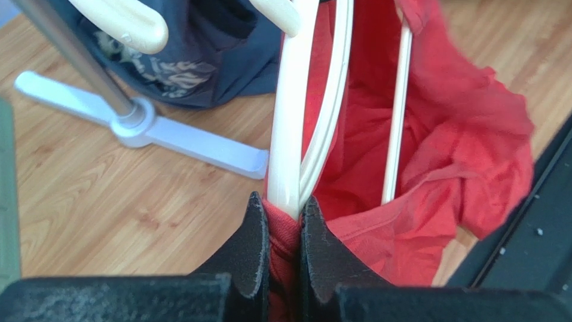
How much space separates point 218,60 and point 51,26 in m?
0.138

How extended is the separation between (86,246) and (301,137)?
0.400 meters

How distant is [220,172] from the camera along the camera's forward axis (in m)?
0.456

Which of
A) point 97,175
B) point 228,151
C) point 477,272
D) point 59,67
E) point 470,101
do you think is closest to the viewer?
point 470,101

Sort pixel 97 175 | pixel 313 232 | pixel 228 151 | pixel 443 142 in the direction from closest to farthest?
pixel 313 232, pixel 443 142, pixel 228 151, pixel 97 175

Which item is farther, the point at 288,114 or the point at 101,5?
the point at 288,114

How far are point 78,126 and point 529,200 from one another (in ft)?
1.777

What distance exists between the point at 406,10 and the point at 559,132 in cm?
33.4

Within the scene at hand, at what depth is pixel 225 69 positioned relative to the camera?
0.463 meters

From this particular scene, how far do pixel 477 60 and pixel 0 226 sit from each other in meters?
0.590

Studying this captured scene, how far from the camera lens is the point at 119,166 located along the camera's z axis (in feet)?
1.554

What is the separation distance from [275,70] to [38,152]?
320 millimetres

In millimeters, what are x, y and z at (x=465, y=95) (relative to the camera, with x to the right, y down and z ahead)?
(147, -53, 313)

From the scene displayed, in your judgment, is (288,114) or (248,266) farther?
(288,114)

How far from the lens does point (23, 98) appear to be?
1.742 ft

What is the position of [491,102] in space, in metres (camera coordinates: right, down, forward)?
(0.170, -0.049, 0.317)

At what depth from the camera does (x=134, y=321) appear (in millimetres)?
31

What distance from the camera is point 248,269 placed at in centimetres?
8.0

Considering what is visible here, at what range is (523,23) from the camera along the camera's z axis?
48.9 centimetres

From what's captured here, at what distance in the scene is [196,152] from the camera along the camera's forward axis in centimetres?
44.7

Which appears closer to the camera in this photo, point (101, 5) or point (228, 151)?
point (101, 5)

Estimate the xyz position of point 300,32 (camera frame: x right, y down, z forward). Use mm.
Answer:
(5, -42, 127)

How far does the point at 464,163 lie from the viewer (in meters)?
0.354
